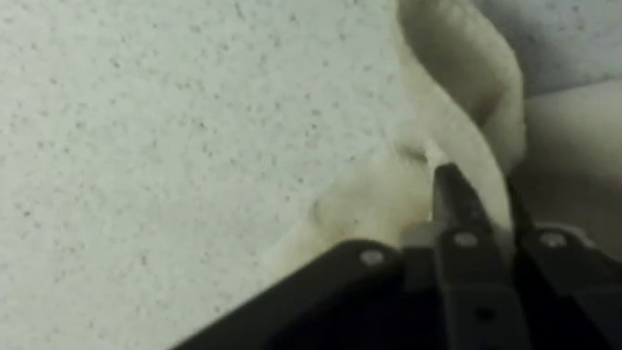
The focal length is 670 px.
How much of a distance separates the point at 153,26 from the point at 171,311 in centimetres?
11.9

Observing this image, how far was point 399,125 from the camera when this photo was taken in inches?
7.62

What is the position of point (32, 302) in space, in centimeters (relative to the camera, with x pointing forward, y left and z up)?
(30.0, 11.9, -5.4)

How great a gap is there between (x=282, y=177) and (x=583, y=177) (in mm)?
92

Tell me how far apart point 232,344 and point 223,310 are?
16.6 centimetres

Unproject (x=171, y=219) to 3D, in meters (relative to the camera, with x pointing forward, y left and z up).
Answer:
(0.246, 0.050, -0.016)

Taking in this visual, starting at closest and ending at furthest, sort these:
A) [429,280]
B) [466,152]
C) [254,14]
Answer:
[429,280] → [466,152] → [254,14]

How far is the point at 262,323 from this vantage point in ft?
0.343

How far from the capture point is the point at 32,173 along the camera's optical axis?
0.257m

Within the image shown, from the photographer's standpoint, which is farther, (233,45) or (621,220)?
(233,45)

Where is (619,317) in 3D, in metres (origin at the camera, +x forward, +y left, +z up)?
(0.097, -0.044, -0.020)

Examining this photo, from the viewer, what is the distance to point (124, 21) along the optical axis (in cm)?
21.0

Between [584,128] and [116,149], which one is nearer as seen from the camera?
[584,128]

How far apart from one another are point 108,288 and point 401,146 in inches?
5.83

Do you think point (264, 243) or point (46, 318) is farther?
point (46, 318)

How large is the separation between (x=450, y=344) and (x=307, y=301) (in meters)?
0.026

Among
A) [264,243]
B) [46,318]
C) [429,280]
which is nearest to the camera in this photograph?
[429,280]

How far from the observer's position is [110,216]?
0.256 meters

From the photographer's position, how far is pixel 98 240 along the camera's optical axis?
265 millimetres

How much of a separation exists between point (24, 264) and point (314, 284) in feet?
0.690

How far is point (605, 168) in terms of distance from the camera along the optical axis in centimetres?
17.5

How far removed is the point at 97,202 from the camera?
0.254m

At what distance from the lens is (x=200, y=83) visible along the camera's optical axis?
0.698ft
